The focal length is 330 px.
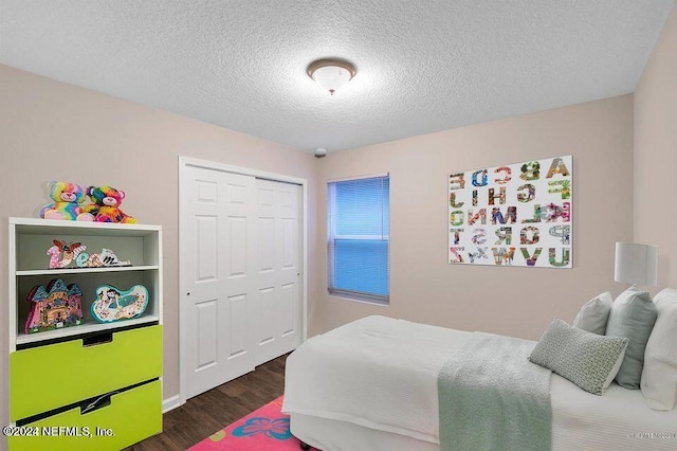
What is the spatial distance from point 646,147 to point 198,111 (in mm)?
3277

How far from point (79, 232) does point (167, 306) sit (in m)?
0.92

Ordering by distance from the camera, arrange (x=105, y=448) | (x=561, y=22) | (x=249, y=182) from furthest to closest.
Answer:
(x=249, y=182) > (x=105, y=448) > (x=561, y=22)

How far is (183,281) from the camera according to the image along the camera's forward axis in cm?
292

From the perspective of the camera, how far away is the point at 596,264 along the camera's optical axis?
8.67 feet

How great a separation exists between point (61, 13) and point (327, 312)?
12.0 ft

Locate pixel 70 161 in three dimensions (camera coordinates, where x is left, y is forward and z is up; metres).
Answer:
(1.85, 2.29, 0.44)

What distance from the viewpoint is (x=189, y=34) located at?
5.73 feet

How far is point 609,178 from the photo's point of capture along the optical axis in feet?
8.48

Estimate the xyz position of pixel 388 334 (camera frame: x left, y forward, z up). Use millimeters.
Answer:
(-360, 2377, -777)

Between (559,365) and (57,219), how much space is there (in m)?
2.85

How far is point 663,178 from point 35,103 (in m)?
3.78

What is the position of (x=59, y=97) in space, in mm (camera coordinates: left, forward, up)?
(1888, 2248, 863)

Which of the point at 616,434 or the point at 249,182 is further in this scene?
the point at 249,182

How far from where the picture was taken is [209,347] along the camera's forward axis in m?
3.13

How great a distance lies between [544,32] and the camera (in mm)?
1738

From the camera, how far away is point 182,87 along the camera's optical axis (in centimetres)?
236

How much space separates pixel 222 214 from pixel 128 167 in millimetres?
915

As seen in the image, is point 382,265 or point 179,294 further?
point 382,265

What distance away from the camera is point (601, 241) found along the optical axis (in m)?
2.62

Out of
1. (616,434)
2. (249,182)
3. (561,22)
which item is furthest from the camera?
(249,182)

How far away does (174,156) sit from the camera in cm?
287

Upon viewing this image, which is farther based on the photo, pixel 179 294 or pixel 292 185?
pixel 292 185
